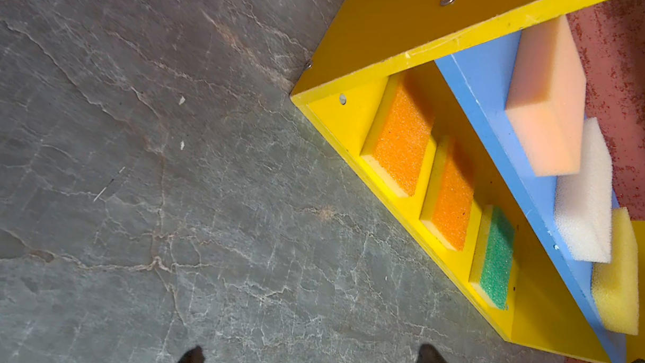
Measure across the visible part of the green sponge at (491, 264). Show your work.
Physical span ≈ 12.7 cm
Edge pixels: (487, 302), (498, 207)
Span in pixels = √((498 − 487)² + (302 − 207)²) = 96 px
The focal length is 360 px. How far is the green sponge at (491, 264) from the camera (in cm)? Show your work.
Distance from the camera = focal length × physical span ÷ span in pixels = 360 × 12.7 ÷ 96 = 47.6 cm
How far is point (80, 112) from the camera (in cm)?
20.8
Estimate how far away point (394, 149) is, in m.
0.357
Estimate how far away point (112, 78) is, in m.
0.221
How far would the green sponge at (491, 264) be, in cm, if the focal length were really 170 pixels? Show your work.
Distance from the camera = focal length × physical span ÷ span in pixels = 170 × 12.7 ÷ 96 = 22.5 cm
